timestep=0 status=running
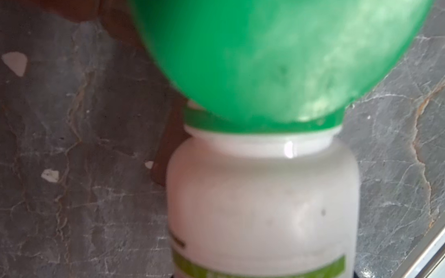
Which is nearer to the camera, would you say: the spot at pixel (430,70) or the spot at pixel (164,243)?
spot at pixel (430,70)
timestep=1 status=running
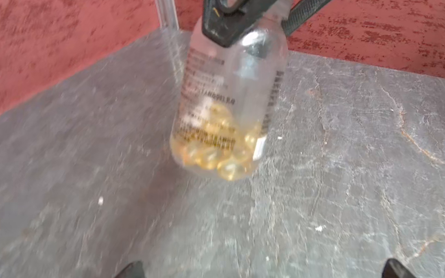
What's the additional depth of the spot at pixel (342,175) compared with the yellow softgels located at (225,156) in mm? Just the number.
191
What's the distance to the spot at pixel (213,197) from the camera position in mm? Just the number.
329
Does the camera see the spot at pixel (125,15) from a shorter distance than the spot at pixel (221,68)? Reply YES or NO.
NO.
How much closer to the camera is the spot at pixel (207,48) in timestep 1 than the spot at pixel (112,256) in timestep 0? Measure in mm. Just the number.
37
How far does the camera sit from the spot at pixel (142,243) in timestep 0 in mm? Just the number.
160
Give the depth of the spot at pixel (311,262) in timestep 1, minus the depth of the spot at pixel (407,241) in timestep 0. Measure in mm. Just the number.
93
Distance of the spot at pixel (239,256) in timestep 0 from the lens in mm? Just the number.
56
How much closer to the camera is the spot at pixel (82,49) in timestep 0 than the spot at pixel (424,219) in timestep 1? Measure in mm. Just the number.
158
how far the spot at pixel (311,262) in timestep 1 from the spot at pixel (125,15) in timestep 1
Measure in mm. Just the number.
649
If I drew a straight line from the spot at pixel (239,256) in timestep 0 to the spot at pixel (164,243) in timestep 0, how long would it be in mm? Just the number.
114
